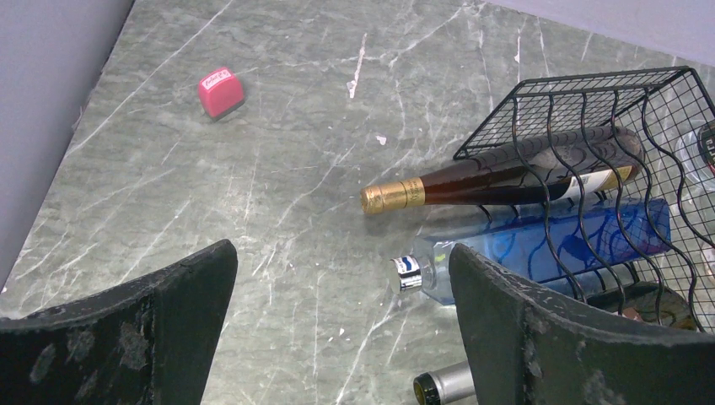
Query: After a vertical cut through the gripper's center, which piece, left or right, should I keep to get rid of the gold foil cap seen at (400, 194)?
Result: left
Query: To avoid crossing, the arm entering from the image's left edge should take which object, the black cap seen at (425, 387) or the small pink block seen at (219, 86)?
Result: the small pink block
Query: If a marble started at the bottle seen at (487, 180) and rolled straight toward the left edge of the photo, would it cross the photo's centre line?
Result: yes
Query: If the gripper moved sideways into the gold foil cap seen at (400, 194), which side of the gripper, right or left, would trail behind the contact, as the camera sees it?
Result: left
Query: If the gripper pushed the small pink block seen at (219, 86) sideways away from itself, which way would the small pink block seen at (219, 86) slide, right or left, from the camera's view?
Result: left
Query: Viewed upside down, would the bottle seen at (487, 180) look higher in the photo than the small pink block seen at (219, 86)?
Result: yes
